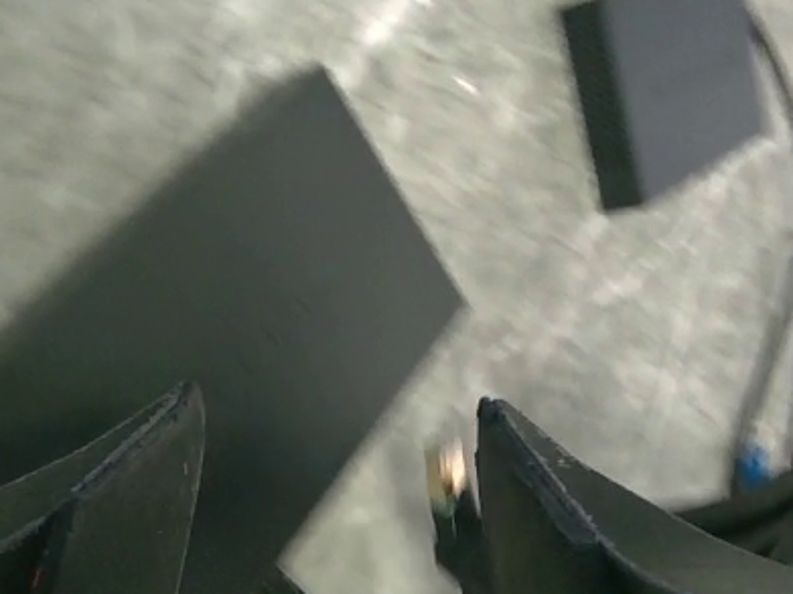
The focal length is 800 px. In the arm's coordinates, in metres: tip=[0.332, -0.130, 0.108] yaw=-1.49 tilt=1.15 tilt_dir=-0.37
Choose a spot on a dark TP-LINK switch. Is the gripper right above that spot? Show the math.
Dark TP-LINK switch: pixel (660, 53)
Spot straight below the gripper: (110, 399)
Offset right in the picture ~ 0.251 m
Offset up in the picture ~ 0.164 m
Picture right, in the arm's axes = (cos(yaw), sin(yaw)) = (cos(-1.49), sin(-1.49)) = (0.081, -0.997)
Picture up, in the arm's axes = (-sin(yaw), cos(yaw)) = (0.997, 0.081)
Move = offset right * picture right + offset up * picture up = 0.251 * (0.081, -0.997) + 0.164 * (0.997, 0.081) = (0.184, -0.237) m
Goal = tip + move = (0.332, -0.130) + (0.184, -0.237) = (0.516, -0.367) m
Distance to move = sqrt(0.184**2 + (-0.237)**2) = 0.300 m
Lined up (within 0.02 m)? 0.300 >= 0.02, so no
